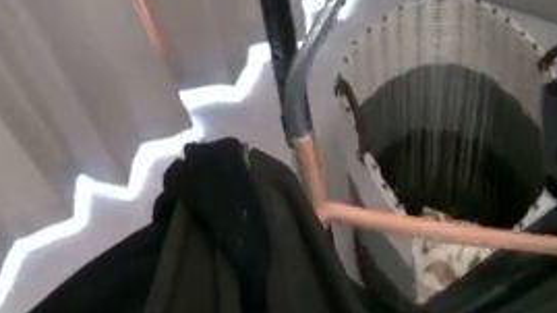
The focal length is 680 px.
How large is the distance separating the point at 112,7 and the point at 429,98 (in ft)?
2.272

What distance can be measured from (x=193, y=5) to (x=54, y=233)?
645mm

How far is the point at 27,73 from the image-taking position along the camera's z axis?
137.1cm

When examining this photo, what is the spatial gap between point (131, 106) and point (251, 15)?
1.309ft

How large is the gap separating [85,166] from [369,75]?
79.3 centimetres

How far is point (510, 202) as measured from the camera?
127.3 centimetres

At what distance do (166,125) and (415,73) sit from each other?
0.716 meters

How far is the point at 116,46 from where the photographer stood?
1.513 m

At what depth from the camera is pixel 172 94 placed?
1723 mm

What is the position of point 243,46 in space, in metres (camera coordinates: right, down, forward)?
(-0.102, -0.295, 1.846)

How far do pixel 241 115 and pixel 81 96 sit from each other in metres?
0.406

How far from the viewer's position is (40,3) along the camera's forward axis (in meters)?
1.305

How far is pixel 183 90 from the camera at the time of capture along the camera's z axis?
5.756ft

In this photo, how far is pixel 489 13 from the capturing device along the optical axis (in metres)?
1.155

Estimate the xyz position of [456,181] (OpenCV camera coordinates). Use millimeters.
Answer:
(325, 49, 1322)

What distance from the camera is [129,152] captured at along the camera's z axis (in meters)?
1.691

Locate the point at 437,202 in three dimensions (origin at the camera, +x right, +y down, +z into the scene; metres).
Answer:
(0.294, 0.089, 1.327)

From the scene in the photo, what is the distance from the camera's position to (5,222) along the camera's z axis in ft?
4.939
